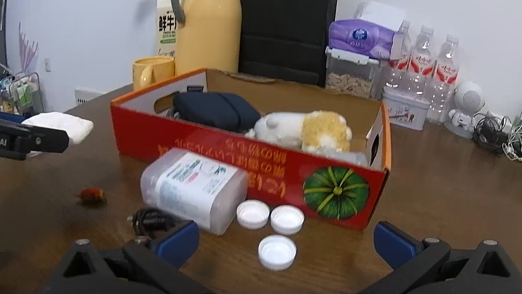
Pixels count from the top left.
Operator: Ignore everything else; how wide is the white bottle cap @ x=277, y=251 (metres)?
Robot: 0.030 metres
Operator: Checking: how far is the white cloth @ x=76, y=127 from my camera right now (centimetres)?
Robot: About 18.5 centimetres from the camera.
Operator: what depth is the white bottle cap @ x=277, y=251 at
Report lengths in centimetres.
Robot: About 20.6 centimetres.
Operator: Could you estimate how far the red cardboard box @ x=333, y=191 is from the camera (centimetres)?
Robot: I'd say 23.4 centimetres.
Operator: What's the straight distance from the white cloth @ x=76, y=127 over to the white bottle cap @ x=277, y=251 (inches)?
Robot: 8.2 inches or so.
